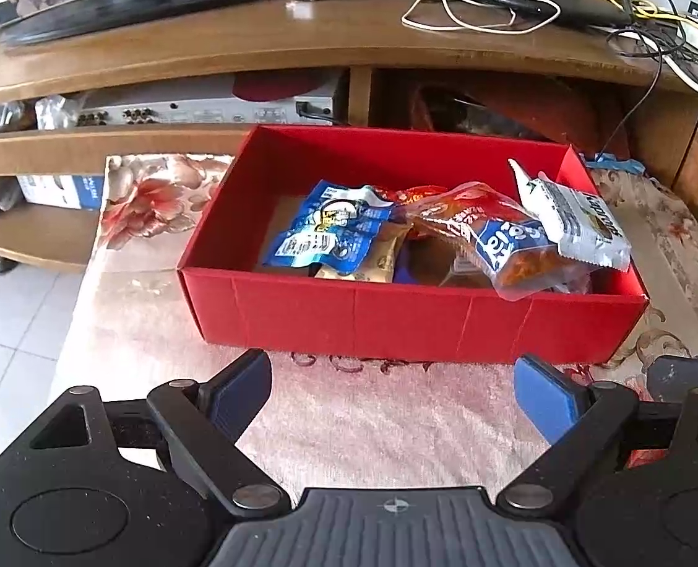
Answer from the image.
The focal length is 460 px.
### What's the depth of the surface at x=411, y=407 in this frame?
27 cm

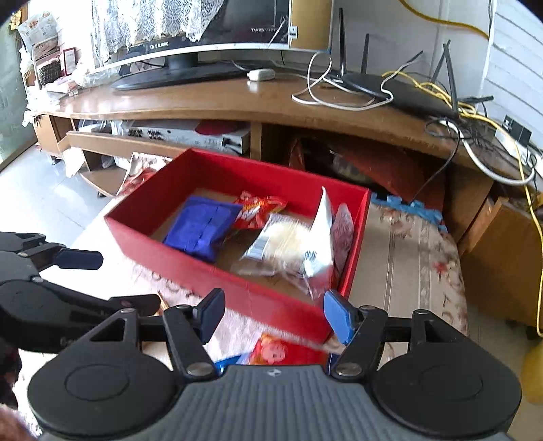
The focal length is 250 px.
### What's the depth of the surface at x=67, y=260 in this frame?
16 cm

